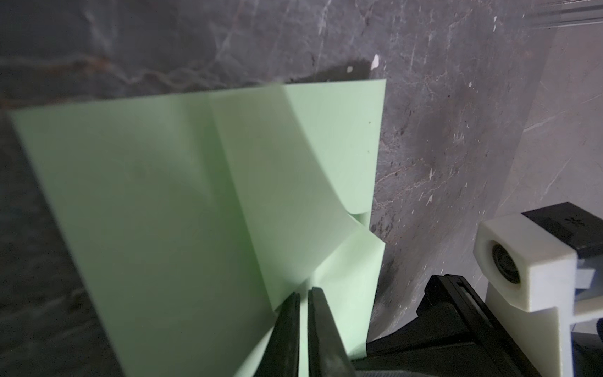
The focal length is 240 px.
**Compared with the point at x=95, y=84, is the point at x=322, y=107 farther from the camera? Return a boolean.**
True

**How far are the point at x=576, y=313 and the point at x=325, y=340 from each other?**
116 mm

**Please estimate how far the point at x=382, y=108 lies from the point at x=422, y=34.**
44 mm

**Depth ordering question: the point at x=576, y=313 in front of the point at x=304, y=81 relative to the camera? Return a boolean.**
False

**Find the distance between the point at x=325, y=340 and the camera.**
73 mm

**Not the pixel distance, the real one: how far is the point at x=95, y=84 from the point at x=304, y=81?**
50 mm

**the depth at the point at x=382, y=108?**
102 mm

